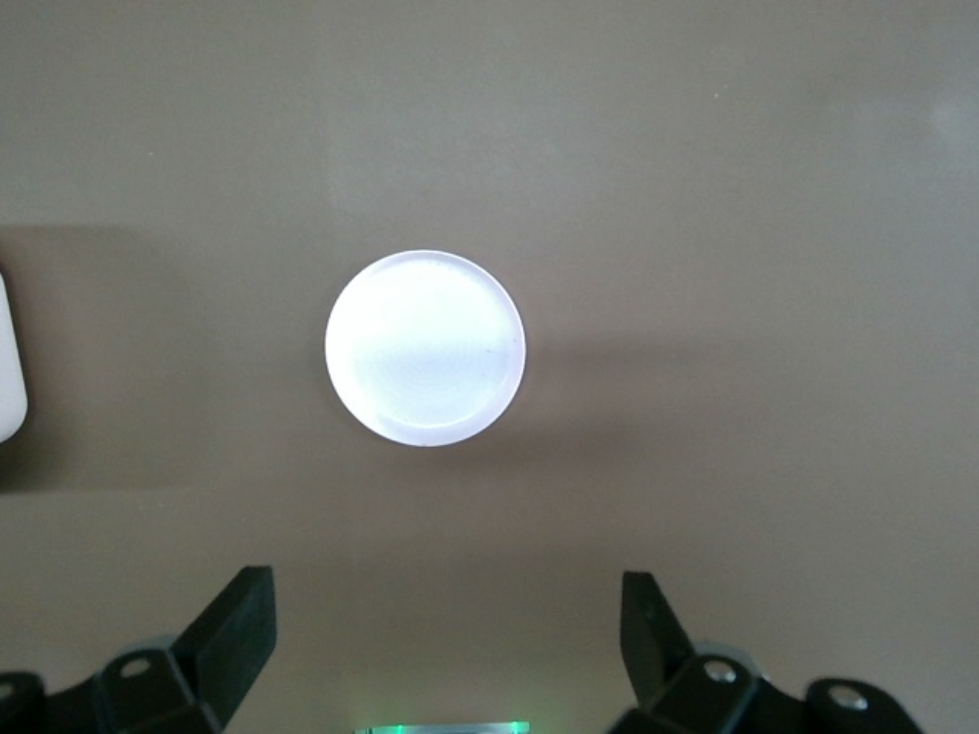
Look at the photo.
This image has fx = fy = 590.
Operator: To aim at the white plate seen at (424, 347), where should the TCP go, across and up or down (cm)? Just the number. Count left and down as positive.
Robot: 5, -3
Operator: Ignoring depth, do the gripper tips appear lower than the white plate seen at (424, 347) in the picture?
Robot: yes
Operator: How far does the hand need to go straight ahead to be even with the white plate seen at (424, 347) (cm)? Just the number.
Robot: 41
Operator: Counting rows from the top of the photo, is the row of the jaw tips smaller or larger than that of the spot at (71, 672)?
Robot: smaller
